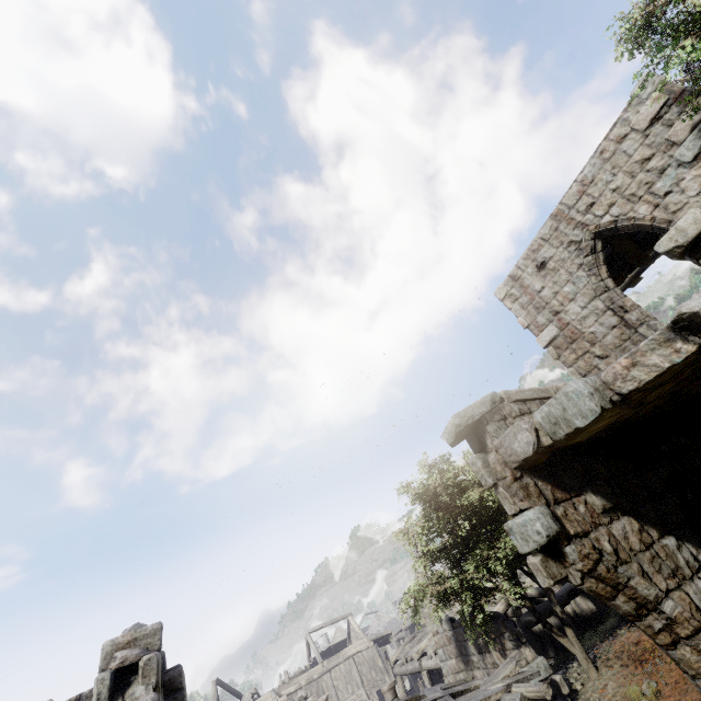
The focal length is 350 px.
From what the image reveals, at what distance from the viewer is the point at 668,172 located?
7.42m

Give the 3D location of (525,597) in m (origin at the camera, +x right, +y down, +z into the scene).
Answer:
(5.74, 8.11, 11.52)

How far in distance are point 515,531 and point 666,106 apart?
362 inches

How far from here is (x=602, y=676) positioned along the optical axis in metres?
9.97

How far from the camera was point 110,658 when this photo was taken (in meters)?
5.03

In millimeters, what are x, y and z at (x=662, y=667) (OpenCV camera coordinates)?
(8029, 8170, 9031)

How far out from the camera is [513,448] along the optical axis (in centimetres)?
462

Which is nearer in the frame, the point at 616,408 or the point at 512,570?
the point at 616,408

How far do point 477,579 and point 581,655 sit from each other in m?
3.76

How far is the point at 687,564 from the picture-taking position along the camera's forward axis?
14.5 ft

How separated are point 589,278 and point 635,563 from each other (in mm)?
6912

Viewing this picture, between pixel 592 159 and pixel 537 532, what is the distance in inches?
359

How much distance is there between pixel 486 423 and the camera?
5145 mm

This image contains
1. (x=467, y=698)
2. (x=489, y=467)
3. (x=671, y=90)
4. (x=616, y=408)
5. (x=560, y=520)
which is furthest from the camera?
(x=467, y=698)

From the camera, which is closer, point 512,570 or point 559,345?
point 559,345

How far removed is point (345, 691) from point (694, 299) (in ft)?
134

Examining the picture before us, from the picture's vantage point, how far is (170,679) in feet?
22.1

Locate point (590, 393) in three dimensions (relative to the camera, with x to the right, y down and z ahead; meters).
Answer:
(2.74, 0.49, 4.00)

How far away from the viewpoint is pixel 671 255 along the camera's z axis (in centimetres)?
367

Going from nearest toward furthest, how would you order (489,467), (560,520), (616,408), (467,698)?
1. (616,408)
2. (560,520)
3. (489,467)
4. (467,698)

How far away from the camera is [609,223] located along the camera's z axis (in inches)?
331

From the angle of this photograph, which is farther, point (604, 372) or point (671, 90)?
point (671, 90)

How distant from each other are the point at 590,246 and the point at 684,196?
6.18ft
